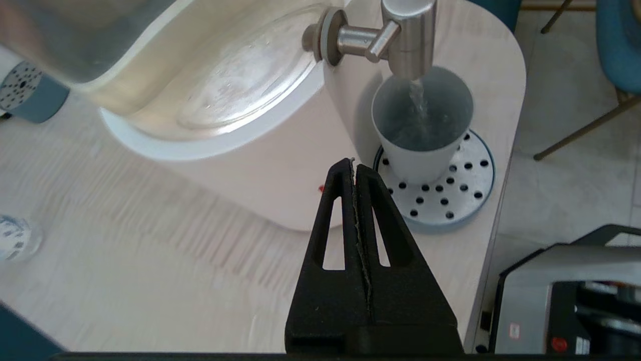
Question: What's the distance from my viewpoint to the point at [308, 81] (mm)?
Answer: I'd say 197 millimeters.

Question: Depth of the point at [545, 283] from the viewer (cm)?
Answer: Roughly 74.8 centimeters from the viewpoint.

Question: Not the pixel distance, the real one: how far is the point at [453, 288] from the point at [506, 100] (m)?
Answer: Best guess: 0.237 meters.

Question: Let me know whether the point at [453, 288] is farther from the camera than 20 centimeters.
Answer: yes

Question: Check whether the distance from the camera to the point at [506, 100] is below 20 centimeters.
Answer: no

